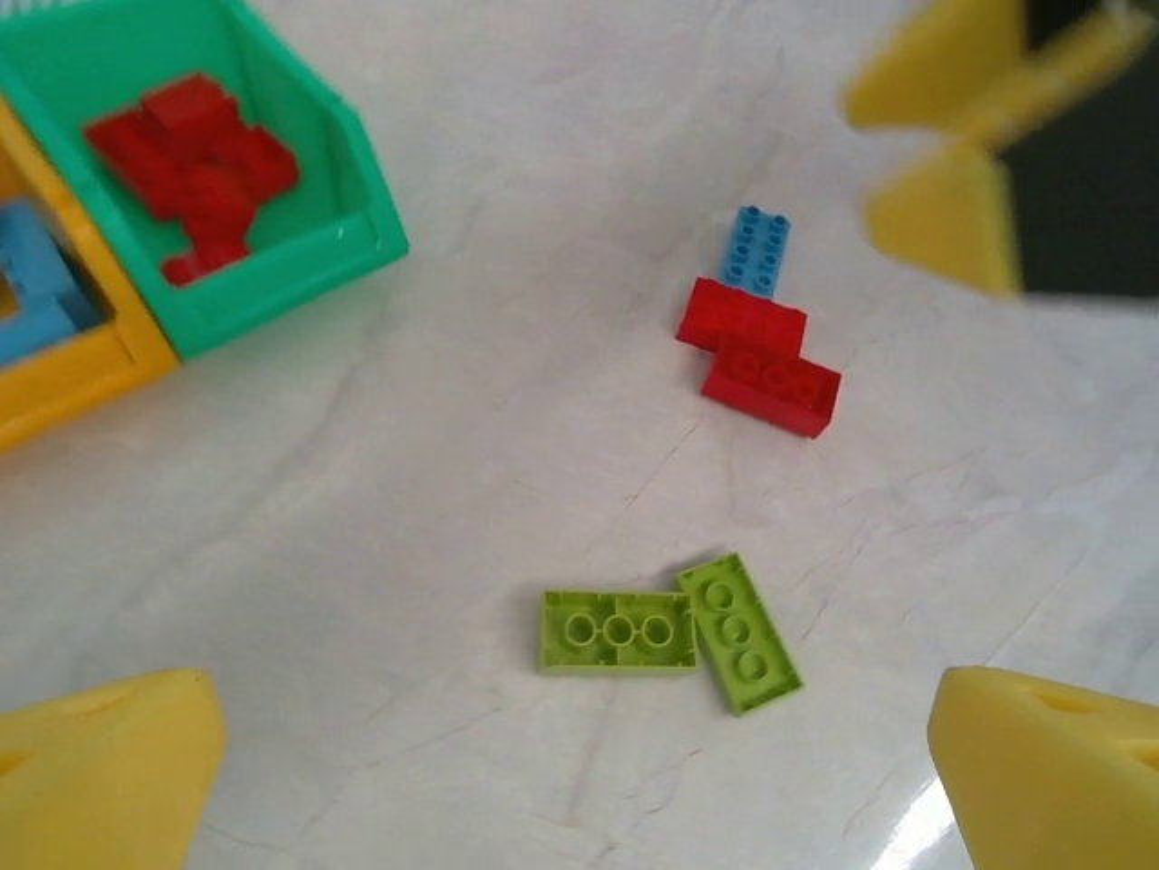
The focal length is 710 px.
How long do you think the lime green brick at 743,642 is?
[A] 13.4 cm
[B] 6.2 cm

[B] 6.2 cm

Any idea how wide the blue lego at 754,254 is?
[A] 2.0 cm
[B] 4.6 cm
[C] 3.0 cm

[C] 3.0 cm

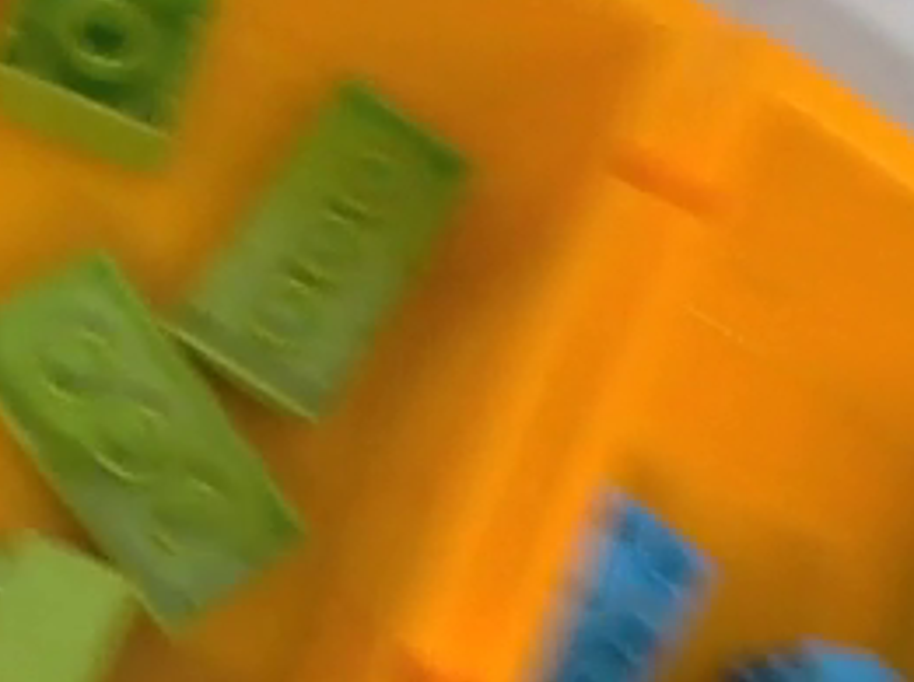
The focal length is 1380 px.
Any idea how wide the lime green lego at 292,302 is?
[A] 0.9 cm
[B] 0.5 cm
[C] 3.1 cm
[D] 1.7 cm

[C] 3.1 cm

